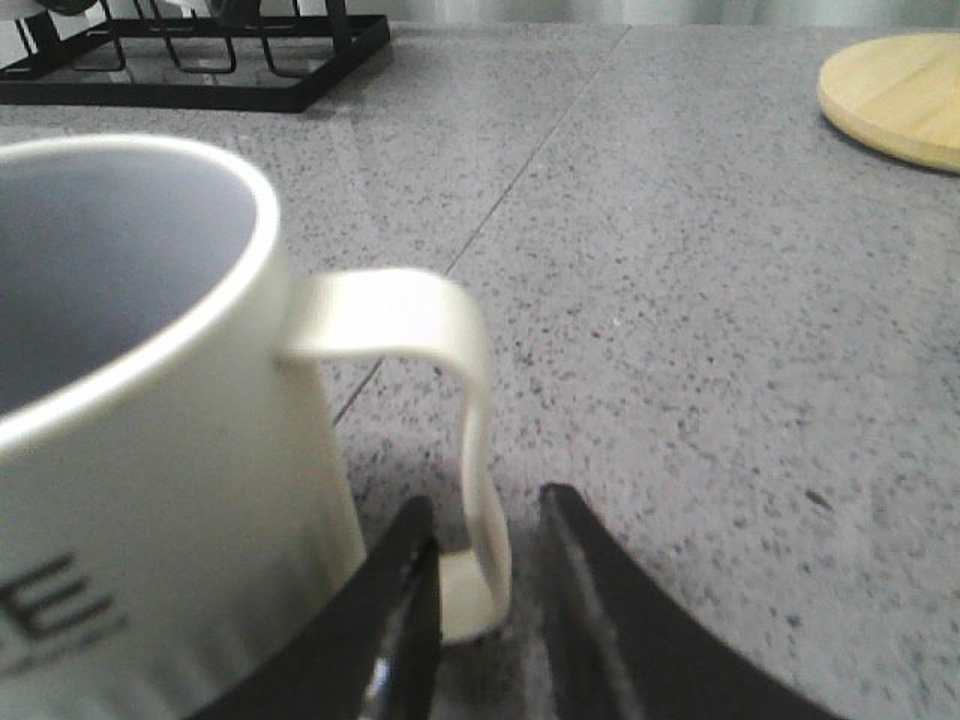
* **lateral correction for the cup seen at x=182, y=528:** Left
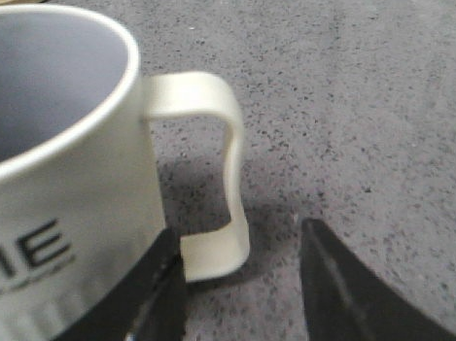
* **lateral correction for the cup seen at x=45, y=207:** Left
